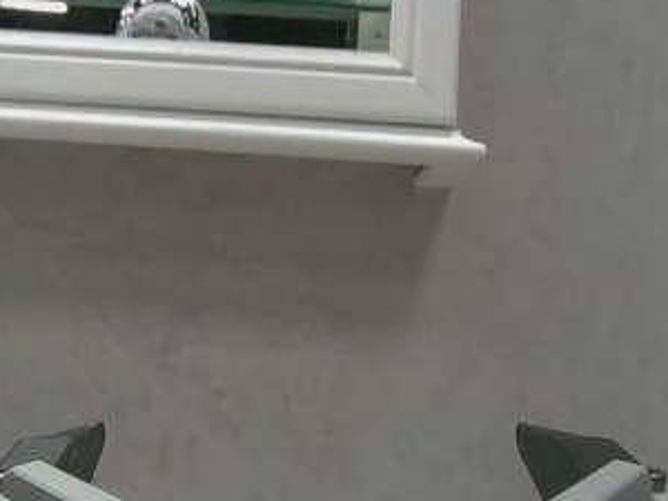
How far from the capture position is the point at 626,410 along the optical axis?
708 mm

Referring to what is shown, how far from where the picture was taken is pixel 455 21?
611 millimetres

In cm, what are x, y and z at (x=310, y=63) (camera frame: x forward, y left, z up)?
(60.5, 1.7, 13.0)

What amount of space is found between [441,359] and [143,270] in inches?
9.80

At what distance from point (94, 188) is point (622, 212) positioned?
16.85 inches

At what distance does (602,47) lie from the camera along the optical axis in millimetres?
732

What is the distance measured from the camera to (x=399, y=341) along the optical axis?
702mm

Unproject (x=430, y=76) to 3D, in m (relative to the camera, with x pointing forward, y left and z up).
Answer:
(0.607, -0.066, 0.120)

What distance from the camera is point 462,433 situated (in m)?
0.700

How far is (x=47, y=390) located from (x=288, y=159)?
0.268 m

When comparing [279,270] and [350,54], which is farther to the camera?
[279,270]

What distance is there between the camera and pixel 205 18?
2.068 feet

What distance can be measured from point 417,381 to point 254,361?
0.427ft

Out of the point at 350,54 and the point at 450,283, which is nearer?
the point at 350,54

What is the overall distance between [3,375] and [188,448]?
160mm

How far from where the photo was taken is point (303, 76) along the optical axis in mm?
601

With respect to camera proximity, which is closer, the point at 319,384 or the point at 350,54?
the point at 350,54

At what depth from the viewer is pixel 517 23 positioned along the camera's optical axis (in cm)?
73.0

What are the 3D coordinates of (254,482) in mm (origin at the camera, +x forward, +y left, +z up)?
(687, 63, -183)

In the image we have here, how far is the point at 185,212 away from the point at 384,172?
164mm

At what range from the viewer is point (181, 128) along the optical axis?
59.2 centimetres
